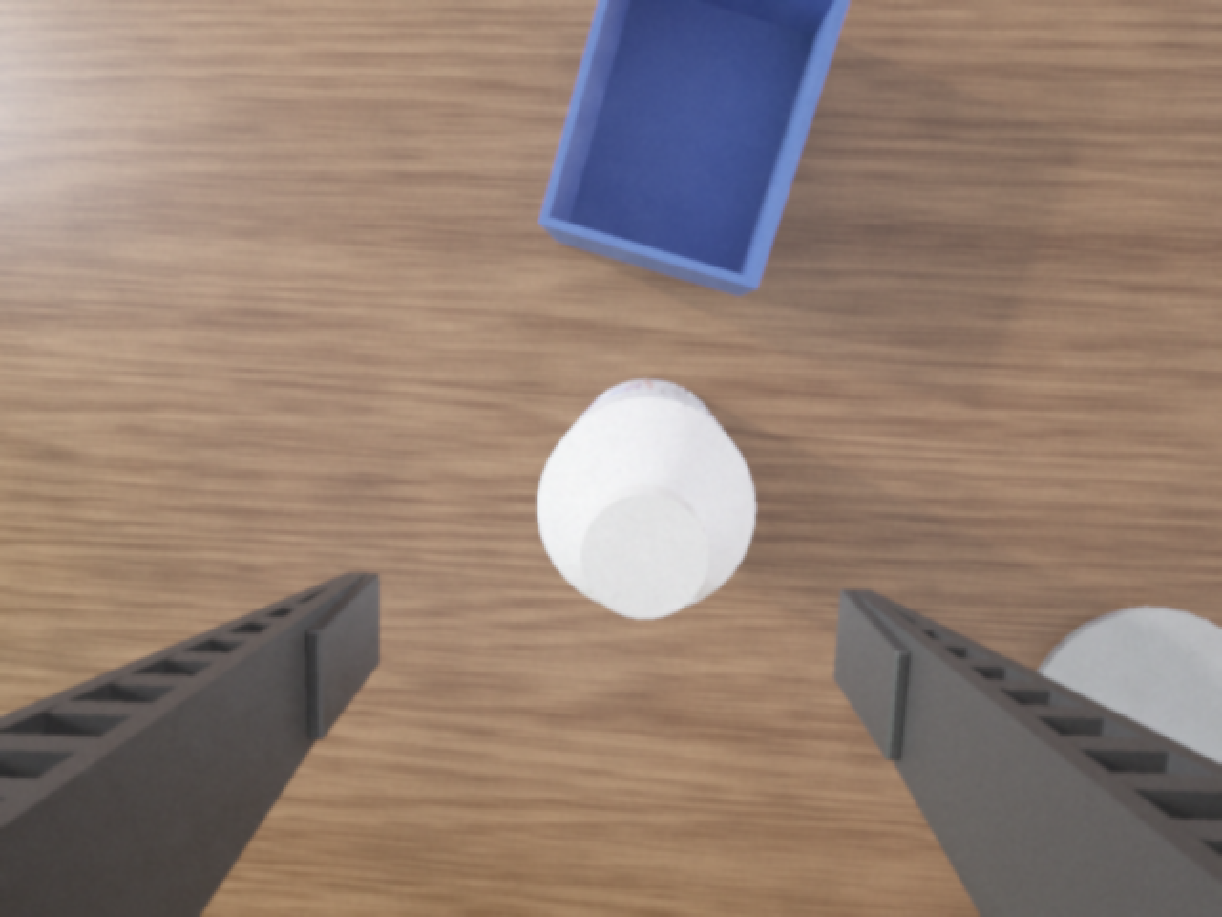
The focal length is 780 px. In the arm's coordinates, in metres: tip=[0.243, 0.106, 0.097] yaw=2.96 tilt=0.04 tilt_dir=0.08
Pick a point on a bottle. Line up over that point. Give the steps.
Bottle: pixel (646, 522)
Going straight down, the gripper lands at: (616, 572)
Error right in the picture ≈ 0.007 m
Error up in the picture ≈ 0.012 m
Picture right, in the arm's axes = (cos(yaw), sin(yaw)) = (cos(2.96), sin(2.96)) = (-0.984, 0.181)
Picture up, in the arm's axes = (-sin(yaw), cos(yaw)) = (-0.181, -0.984)
Move = error right · picture right + error up · picture up = 0.007 · (-0.984, 0.181) + 0.012 · (-0.181, -0.984) = (-0.009, -0.011) m
Target = tip + move = (0.243, 0.106) + (-0.009, -0.011) = (0.234, 0.095) m
Length of the move = √((-0.009)² + (-0.011)²) = 0.014 m
Lined up to begin with (within 0.02 m)? 0.014 < 0.02, so yes
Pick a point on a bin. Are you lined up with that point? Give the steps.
Bin: pixel (690, 132)
Going straight down, the gripper lands at: (616, 572)
Error right in the picture ≈ 0.018 m
Error up in the picture ≈ 0.138 m
Picture right, in the arm's axes = (cos(yaw), sin(yaw)) = (cos(2.96), sin(2.96)) = (-0.984, 0.181)
Picture up, in the arm's axes = (-sin(yaw), cos(yaw)) = (-0.181, -0.984)
Move = error right · picture right + error up · picture up = 0.018 · (-0.984, 0.181) + 0.138 · (-0.181, -0.984) = (-0.043, -0.133) m
Target = tip + move = (0.243, 0.106) + (-0.043, -0.133) = (0.200, -0.027) m
Length of the move = √((-0.043)² + (-0.133)²) = 0.140 m
Lined up (within 0.02 m)? 0.140 ≥ 0.02, so no
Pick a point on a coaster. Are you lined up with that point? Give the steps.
Coaster: pixel (1150, 671)
Going straight down, the gripper lands at: (616, 572)
Error right in the picture ≈ 0.232 m
Error up in the picture ≈ -0.083 m
Picture right, in the arm's axes = (cos(yaw), sin(yaw)) = (cos(2.96), sin(2.96)) = (-0.984, 0.181)
Picture up, in the arm's axes = (-sin(yaw), cos(yaw)) = (-0.181, -0.984)
Move = error right · picture right + error up · picture up = 0.232 · (-0.984, 0.181) + (-0.083) · (-0.181, -0.984) = (-0.213, 0.124) m
Target = tip + move = (0.243, 0.106) + (-0.213, 0.124) = (0.030, 0.230) m
Length of the move = √((-0.213)² + 0.124²) = 0.246 m
Lined up (within 0.02 m)? 0.246 ≥ 0.02, so no
